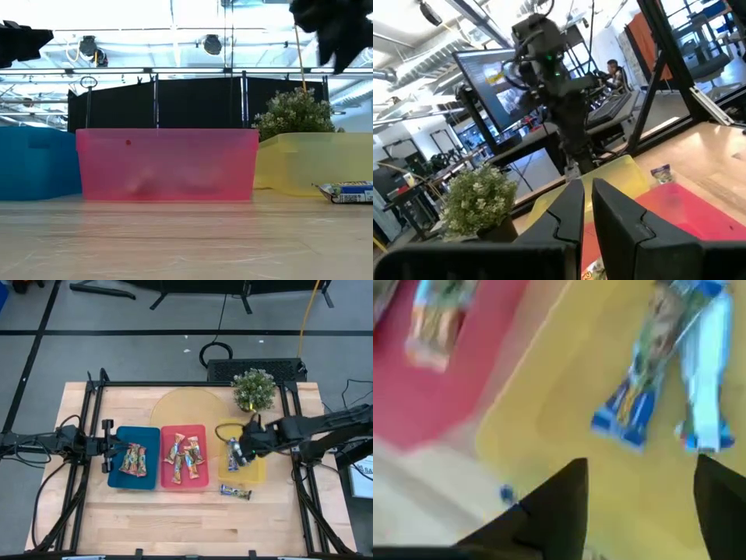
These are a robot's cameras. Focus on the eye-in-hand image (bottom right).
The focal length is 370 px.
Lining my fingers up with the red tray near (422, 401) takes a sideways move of 161 mm to the left.
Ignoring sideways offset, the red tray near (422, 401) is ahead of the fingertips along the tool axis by 186 mm.
